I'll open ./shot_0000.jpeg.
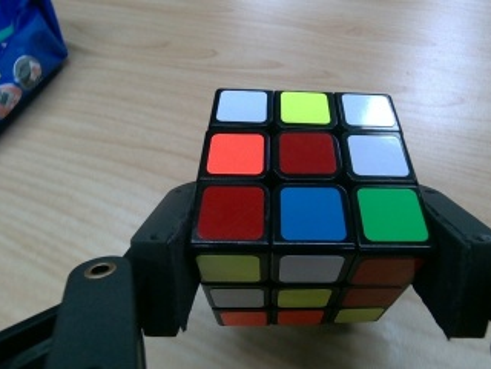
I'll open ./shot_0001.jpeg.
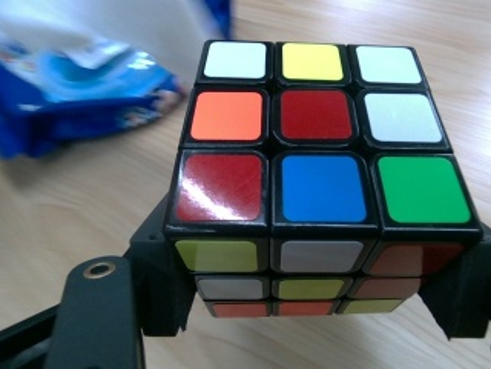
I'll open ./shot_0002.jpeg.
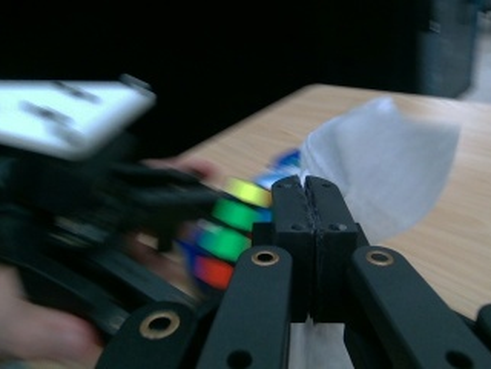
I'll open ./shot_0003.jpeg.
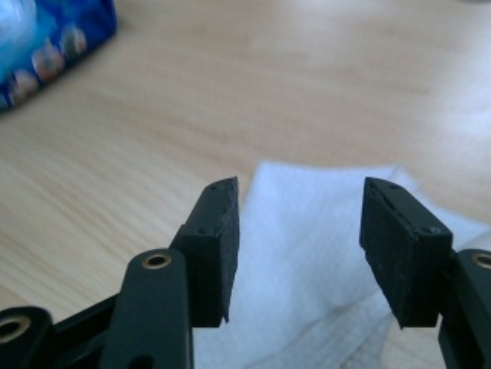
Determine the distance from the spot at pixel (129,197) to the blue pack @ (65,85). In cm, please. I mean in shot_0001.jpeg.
About 9.9 centimeters.
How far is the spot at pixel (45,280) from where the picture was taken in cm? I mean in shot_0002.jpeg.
That's 14.2 centimeters.
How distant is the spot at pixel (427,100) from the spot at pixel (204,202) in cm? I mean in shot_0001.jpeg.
About 5.7 centimeters apart.
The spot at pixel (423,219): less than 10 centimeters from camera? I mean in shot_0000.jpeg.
Yes.
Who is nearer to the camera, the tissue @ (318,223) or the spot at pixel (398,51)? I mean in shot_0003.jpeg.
The tissue @ (318,223) is nearer.
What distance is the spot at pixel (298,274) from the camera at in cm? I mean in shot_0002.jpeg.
Close to 7.8 centimeters.
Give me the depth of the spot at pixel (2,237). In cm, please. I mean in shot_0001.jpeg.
Somewhere near 18.8 centimeters.
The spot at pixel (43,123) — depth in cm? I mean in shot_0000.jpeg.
Maybe 21.7 centimeters.
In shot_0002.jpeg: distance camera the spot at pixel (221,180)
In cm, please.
It's 46.3 centimeters away.
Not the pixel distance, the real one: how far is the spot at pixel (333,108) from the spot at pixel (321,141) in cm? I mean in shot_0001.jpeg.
Estimated: 1.0 centimeters.
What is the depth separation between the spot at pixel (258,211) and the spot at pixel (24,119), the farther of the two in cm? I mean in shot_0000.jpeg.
Around 14.9 centimeters, I think.
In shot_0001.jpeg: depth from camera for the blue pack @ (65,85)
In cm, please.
Roughly 23.2 centimeters from the viewpoint.
